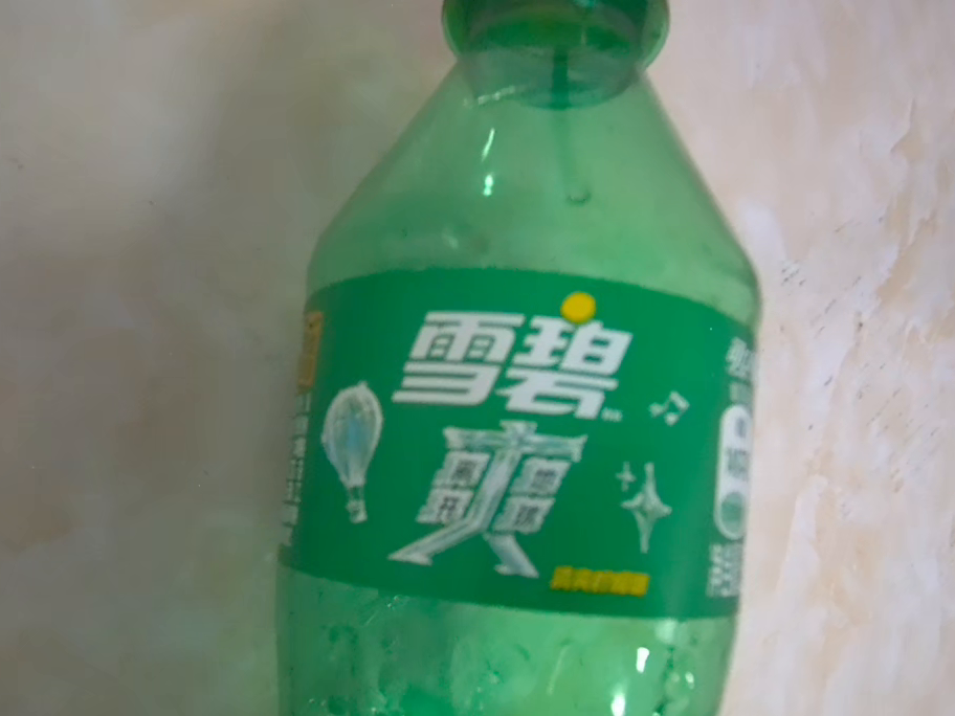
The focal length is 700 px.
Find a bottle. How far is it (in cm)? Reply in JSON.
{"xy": [498, 396], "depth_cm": 6.9}
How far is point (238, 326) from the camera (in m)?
0.108
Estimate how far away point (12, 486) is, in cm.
9.1
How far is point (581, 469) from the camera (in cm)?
6.8
